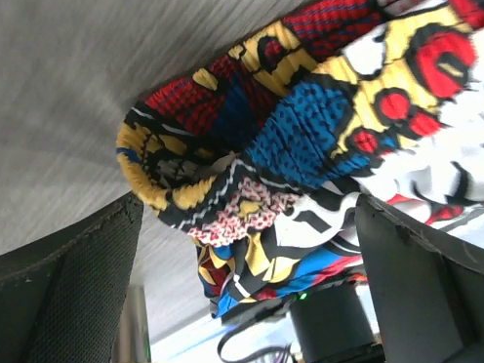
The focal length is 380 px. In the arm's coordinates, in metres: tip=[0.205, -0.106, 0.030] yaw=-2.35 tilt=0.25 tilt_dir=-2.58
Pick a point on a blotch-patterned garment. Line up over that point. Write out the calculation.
Blotch-patterned garment: at (368, 92)
Where the gripper would land: (252, 199)
Error right in the picture ≈ 0.033 m
Error up in the picture ≈ 0.055 m
Picture right, in the arm's axes = (cos(yaw), sin(yaw)) = (cos(-2.35), sin(-2.35)) = (-0.703, -0.711)
Picture up, in the arm's axes = (-sin(yaw), cos(yaw)) = (0.711, -0.703)
Move = error right * picture right + error up * picture up = 0.033 * (-0.703, -0.711) + 0.055 * (0.711, -0.703) = (0.016, -0.062) m
Target = tip + move = (0.205, -0.106) + (0.016, -0.062) = (0.221, -0.168) m
Length of the move = sqrt(0.016^2 + (-0.062)^2) = 0.064 m
Lined up before the move (within 0.02 m)? 0.064 >= 0.02, so no
